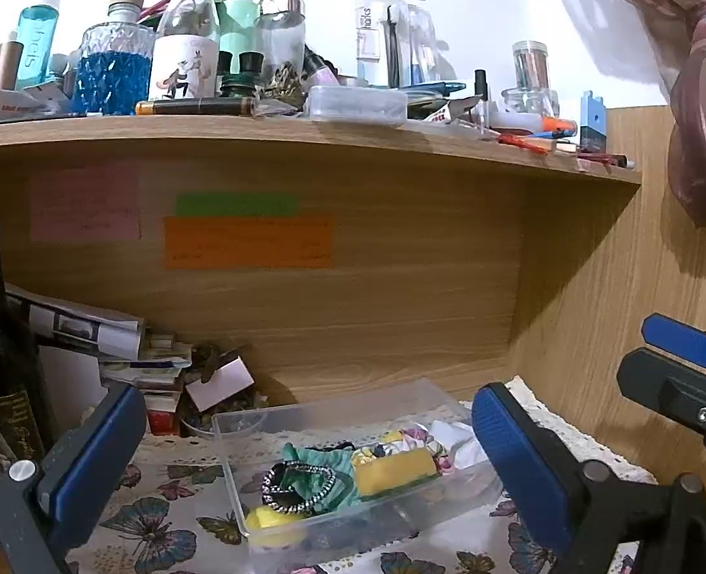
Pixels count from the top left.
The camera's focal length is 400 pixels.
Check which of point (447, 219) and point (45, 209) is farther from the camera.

point (447, 219)

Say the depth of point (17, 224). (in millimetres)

approx. 344 mm

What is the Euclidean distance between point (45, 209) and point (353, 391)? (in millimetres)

approx. 482 mm

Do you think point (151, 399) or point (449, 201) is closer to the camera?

point (151, 399)

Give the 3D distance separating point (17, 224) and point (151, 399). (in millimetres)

approx. 275 mm

